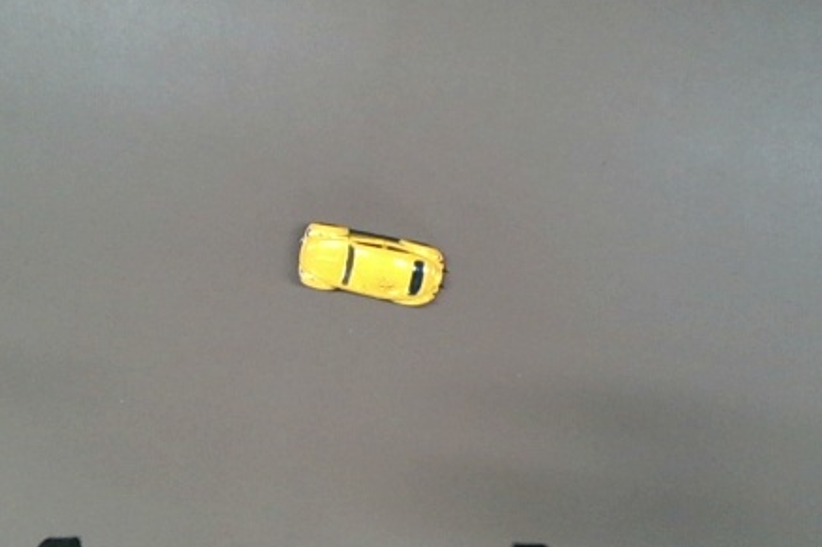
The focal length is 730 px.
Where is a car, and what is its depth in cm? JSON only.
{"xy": [371, 264], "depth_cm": 51.0}
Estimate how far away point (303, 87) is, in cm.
52.8
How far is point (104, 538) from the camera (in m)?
0.60
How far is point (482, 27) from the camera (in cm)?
51.4
